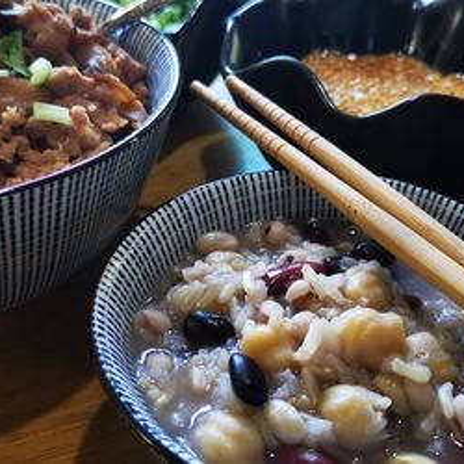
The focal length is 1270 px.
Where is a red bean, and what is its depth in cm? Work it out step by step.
Pixel: (288, 275)
Opposite edges: (268, 284), (322, 264)
Span in the image = √((322 - 268)² + (284 - 264)²) = 58 px
Physical span ≈ 1.4 cm
Distance from the camera = focal length · physical span / span in the image = 1270 · 1.4 / 58 = 30.7 cm
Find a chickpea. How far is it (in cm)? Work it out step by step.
Pixel: (355, 414)
Opposite edges: (325, 390), (381, 437)
Span in the image = √((381 - 325)² + (437 - 390)²) = 73 px
Physical span ≈ 1.6 cm
Distance from the camera = focal length · physical span / span in the image = 1270 · 1.6 / 73 = 27.8 cm
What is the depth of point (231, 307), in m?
0.307
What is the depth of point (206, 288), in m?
0.310
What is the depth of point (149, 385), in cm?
29.2
